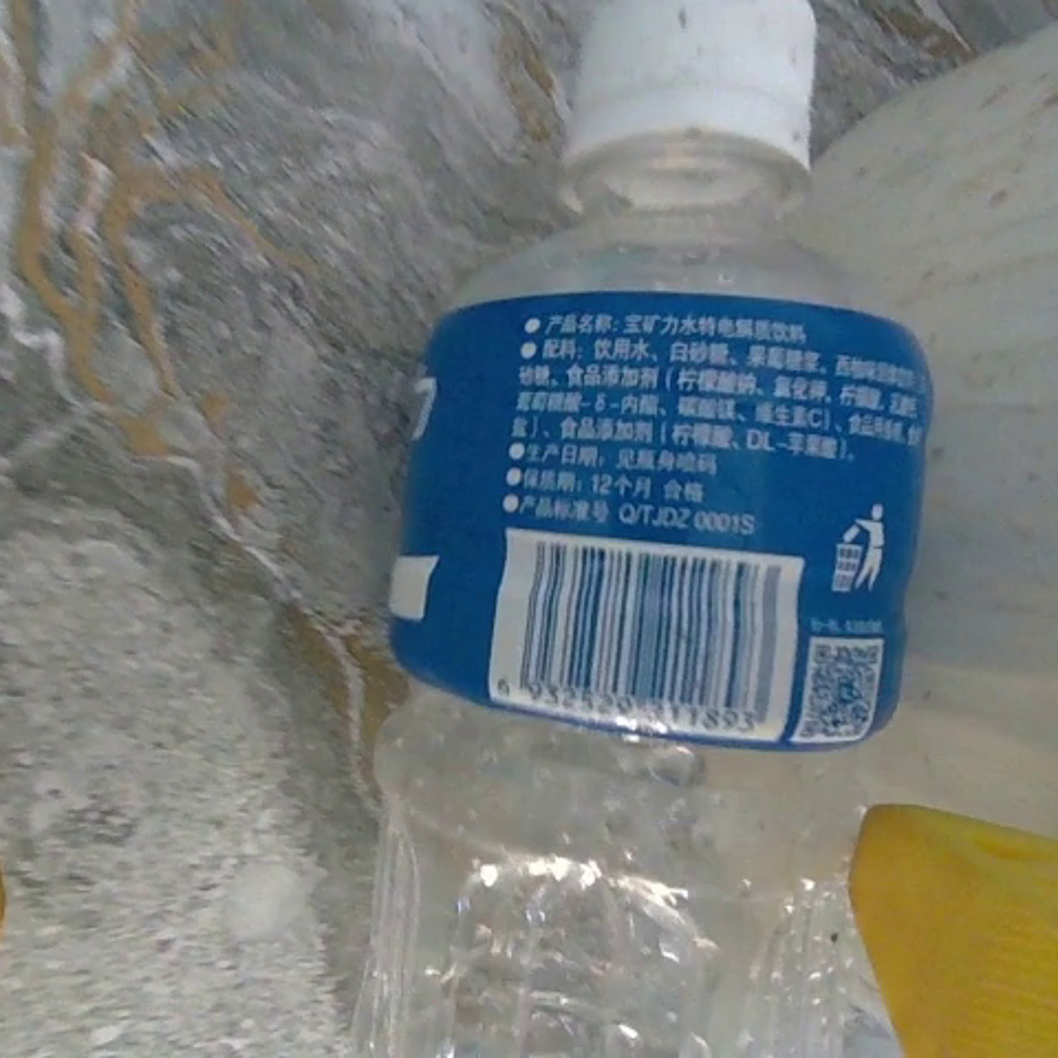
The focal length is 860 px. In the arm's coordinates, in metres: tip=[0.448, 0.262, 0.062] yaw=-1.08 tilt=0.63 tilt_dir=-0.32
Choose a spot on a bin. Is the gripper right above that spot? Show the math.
Bin: pixel (1010, 331)
Spot straight below the gripper: (427, 855)
Offset right in the image ≈ 0.075 m
Offset up in the image ≈ 0.059 m
Image right, in the arm's axes = (cos(yaw), sin(yaw)) = (cos(-1.08), sin(-1.08)) = (0.471, -0.882)
Image up, in the arm's axes = (-sin(yaw), cos(yaw)) = (0.882, 0.471)
Move = offset right × image right + offset up × image up = 0.075 × (0.471, -0.882) + 0.059 × (0.882, 0.471) = (0.087, -0.038) m
Target = tip + move = (0.448, 0.262) + (0.087, -0.038) = (0.535, 0.224) m
Distance to move = √(0.087² + (-0.038)²) = 0.095 m
Lined up (within 0.02 m)? 0.095 ≥ 0.02, so no
